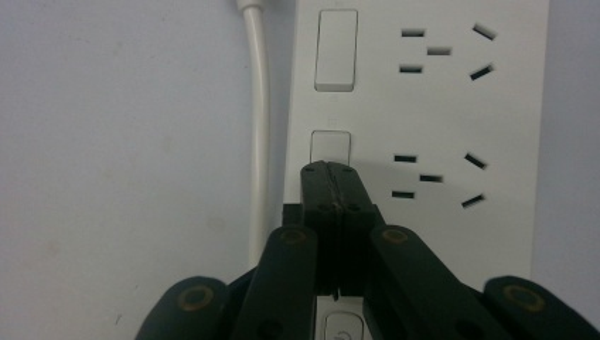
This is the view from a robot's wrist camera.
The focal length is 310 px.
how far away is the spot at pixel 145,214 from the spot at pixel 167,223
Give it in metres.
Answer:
approx 0.012 metres
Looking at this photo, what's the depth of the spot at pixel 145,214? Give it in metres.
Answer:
Its depth is about 0.146 metres.
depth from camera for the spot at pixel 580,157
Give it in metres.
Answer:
Around 0.117 metres.
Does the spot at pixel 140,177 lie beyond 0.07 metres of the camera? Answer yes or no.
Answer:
yes
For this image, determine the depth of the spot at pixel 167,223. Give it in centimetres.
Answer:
Somewhere near 14.5 centimetres.
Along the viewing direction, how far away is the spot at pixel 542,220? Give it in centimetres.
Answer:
Its depth is about 11.9 centimetres.
